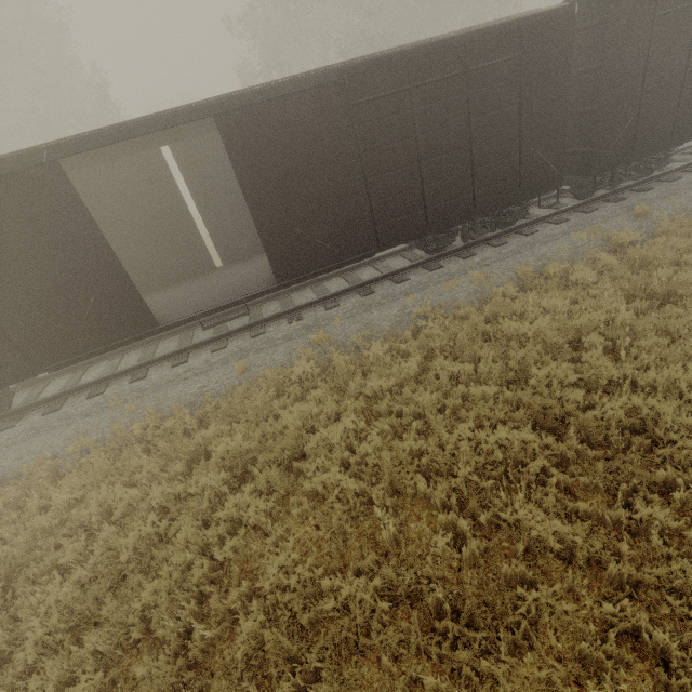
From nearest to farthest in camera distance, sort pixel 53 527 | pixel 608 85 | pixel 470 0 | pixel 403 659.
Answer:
pixel 403 659, pixel 53 527, pixel 608 85, pixel 470 0

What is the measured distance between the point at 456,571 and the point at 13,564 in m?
6.26

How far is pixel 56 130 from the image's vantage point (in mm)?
19359

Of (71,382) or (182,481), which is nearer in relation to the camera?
(182,481)

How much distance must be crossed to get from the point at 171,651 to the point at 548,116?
470 inches

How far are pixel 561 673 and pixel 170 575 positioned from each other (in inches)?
178

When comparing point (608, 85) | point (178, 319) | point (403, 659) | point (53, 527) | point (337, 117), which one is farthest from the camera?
point (608, 85)

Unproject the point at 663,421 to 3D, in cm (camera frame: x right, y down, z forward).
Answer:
(403, 95, 439)

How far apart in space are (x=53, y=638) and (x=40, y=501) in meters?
3.00

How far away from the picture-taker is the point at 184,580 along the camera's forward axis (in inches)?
177

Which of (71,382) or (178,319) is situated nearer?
(178,319)

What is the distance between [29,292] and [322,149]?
6386 millimetres

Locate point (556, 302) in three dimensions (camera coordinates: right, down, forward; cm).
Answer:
(434, -90, 714)

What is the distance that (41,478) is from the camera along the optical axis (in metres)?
6.68

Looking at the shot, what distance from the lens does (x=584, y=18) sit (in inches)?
319

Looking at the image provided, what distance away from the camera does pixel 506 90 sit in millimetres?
7672

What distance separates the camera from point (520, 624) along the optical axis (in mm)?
3336

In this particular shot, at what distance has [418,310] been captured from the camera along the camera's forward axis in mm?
8055

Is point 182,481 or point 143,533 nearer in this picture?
point 143,533

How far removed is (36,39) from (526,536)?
108 feet

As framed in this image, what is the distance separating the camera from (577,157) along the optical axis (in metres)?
9.49

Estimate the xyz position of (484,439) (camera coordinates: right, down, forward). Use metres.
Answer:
(2.02, 1.36, 5.02)
